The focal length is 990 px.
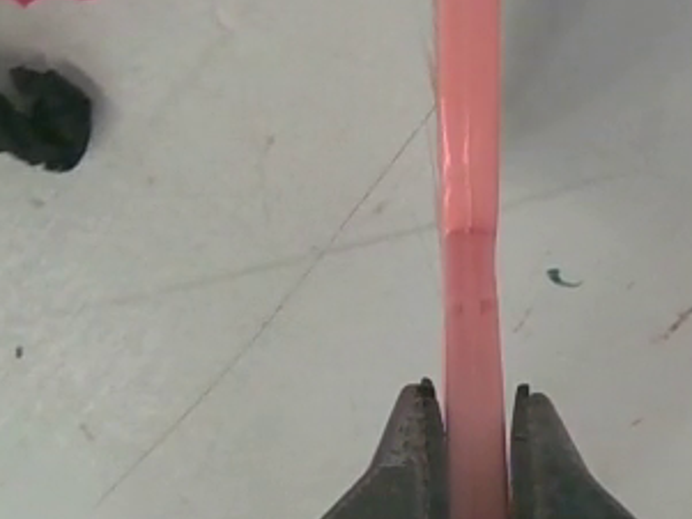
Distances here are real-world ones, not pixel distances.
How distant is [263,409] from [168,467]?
37 mm

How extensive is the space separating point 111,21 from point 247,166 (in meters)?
0.054

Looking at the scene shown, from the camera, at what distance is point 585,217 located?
0.316 metres

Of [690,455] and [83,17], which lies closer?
[83,17]

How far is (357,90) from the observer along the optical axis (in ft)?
0.986

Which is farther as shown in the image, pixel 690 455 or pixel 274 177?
pixel 690 455

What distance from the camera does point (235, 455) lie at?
1.102 feet

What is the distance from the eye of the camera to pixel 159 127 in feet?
0.989

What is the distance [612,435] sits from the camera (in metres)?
0.341

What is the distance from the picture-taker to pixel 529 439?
11.8cm

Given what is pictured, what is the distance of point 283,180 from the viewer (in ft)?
1.010

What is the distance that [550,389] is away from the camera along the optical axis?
334mm

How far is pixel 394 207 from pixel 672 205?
0.092 metres

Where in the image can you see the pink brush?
(467, 88)

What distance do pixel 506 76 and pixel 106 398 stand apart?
0.529 ft

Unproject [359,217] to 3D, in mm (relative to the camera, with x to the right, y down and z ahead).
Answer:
(6, -13, 313)

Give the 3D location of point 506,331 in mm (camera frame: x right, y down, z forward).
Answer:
(54, 24, 327)
